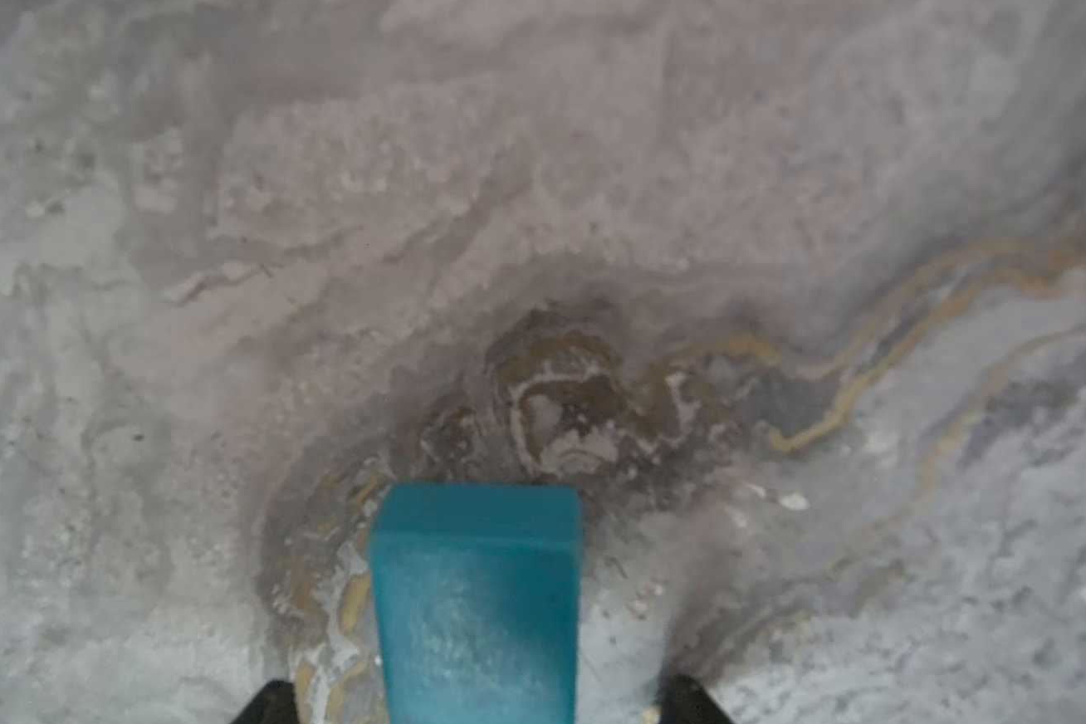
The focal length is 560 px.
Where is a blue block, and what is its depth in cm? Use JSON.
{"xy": [475, 553], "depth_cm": 7.4}
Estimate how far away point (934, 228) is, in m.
0.07
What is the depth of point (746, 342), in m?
0.08
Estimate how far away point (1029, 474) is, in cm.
7.9
